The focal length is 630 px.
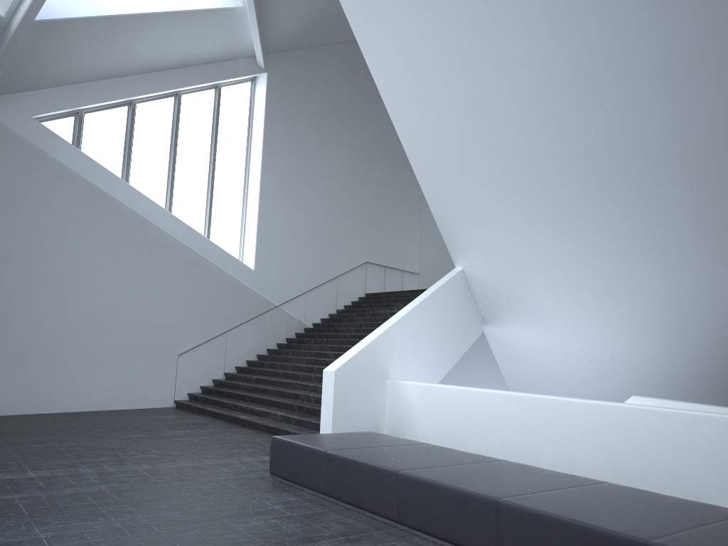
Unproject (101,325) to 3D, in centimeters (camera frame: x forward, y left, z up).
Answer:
(1412, 588, -117)

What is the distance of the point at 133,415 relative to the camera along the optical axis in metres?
13.4

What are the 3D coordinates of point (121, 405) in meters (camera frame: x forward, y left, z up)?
(14.45, 5.55, -3.04)

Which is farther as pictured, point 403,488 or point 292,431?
point 292,431

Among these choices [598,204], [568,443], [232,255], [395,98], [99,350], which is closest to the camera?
[568,443]

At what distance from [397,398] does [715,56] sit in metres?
7.27

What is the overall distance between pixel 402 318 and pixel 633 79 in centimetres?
618

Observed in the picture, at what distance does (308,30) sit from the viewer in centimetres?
1883

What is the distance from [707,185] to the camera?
8.43 m

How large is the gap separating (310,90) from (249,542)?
16.8m

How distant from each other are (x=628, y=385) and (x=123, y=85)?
44.1 feet

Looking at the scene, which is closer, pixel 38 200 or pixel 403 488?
pixel 403 488

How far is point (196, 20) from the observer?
14.7 meters

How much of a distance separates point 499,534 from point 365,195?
59.5ft

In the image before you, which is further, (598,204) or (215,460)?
(598,204)

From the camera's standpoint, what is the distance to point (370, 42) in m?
11.3

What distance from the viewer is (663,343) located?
466 inches

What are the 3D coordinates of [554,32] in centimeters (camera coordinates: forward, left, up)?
(832, -252, 317)

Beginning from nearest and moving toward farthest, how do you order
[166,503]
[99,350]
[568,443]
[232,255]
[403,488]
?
[403,488] < [166,503] < [568,443] < [99,350] < [232,255]

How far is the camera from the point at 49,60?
12601 millimetres

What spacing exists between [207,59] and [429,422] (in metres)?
11.3

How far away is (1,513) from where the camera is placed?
5678 millimetres

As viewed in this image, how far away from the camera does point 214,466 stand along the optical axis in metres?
8.33
